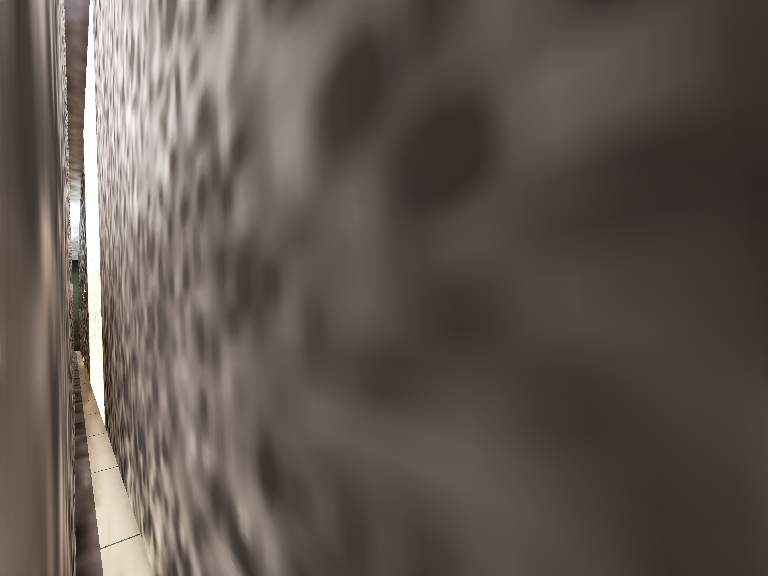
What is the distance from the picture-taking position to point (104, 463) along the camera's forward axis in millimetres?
1381

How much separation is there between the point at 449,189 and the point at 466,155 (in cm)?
1.4

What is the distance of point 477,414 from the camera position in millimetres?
136

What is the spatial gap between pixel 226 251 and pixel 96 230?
2.419 metres

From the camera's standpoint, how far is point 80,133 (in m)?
3.730

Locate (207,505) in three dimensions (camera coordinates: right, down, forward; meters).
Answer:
(-0.203, 0.250, 0.423)

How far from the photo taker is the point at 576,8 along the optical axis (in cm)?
10.7

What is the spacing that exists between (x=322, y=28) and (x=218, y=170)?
204mm

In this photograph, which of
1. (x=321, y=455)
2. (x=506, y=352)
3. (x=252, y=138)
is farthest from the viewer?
(x=252, y=138)

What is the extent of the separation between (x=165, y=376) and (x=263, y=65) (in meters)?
0.526

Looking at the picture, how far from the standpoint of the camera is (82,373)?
445.1cm

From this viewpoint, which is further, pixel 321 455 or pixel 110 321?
pixel 110 321

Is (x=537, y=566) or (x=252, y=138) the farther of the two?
(x=252, y=138)

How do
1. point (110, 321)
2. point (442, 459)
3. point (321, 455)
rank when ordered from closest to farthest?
point (442, 459) < point (321, 455) < point (110, 321)

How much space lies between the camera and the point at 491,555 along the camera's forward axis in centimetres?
13.3

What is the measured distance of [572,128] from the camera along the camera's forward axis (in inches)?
4.27

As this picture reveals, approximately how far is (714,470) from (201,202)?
45.9 centimetres

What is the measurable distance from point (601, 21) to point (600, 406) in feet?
0.352

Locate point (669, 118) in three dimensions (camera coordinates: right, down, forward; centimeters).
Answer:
(7.0, -4.2, 9.1)

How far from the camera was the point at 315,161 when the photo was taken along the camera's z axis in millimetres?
222

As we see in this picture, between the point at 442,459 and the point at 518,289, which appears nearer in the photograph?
the point at 518,289

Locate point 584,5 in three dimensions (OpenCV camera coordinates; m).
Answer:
(0.057, -0.081, 0.105)

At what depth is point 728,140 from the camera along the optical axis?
0.083m
